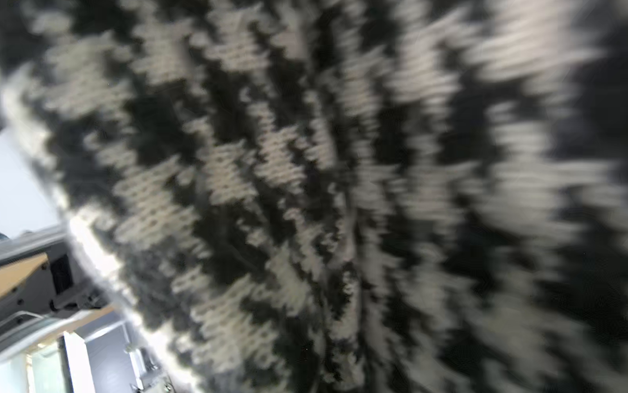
**Question:** Which is closest to the camera between the spot at column 74, row 283 and the spot at column 515, row 202?
**Answer:** The spot at column 515, row 202.

**Question:** Measure the spot at column 1, row 303 to the spot at column 316, row 344, straight line. Report lengths in centimetres.
**Answer:** 35.6 cm.

**Question:** 9.7 cm — is the spot at column 1, row 303 closer than that to the camera? Answer yes or no.
**Answer:** No.

**Question:** The spot at column 24, row 327 is how far from the camera? Report lengths in centimetres.
**Answer:** 22.9 cm.

